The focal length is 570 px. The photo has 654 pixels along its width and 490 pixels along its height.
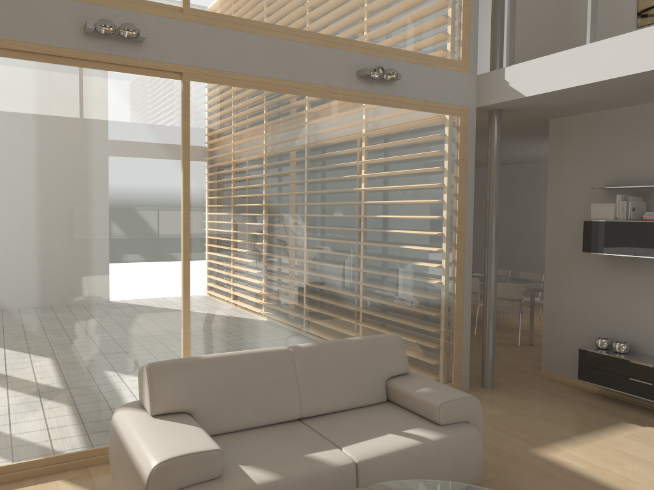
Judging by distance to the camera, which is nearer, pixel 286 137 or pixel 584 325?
pixel 286 137

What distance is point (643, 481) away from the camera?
362 centimetres

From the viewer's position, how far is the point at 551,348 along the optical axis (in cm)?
594

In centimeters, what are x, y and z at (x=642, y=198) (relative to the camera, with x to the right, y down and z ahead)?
(280, -42, 503)

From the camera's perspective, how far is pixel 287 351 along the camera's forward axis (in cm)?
354

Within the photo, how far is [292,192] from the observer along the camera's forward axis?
439 cm

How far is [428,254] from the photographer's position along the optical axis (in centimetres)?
512

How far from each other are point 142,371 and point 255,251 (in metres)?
1.36

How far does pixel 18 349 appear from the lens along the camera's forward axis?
3.52 m

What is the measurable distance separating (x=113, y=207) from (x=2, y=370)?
121 cm

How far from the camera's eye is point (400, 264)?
496cm

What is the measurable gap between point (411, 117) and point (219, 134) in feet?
5.81

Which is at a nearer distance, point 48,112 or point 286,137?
point 48,112

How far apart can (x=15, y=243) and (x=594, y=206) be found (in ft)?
15.4

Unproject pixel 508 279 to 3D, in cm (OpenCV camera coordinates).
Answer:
(270, 51, 844)

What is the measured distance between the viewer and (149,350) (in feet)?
12.9

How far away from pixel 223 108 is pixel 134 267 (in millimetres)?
1289

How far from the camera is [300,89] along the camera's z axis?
4.38 metres

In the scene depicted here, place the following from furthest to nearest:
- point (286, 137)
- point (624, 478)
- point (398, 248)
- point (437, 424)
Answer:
1. point (398, 248)
2. point (286, 137)
3. point (624, 478)
4. point (437, 424)

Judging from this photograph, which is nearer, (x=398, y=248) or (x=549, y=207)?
(x=398, y=248)

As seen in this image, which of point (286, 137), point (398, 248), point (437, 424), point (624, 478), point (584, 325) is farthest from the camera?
point (584, 325)

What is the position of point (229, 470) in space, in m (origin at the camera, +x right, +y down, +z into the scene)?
(-0.48, 1.10, 2.77)

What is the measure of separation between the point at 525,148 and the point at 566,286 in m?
3.29
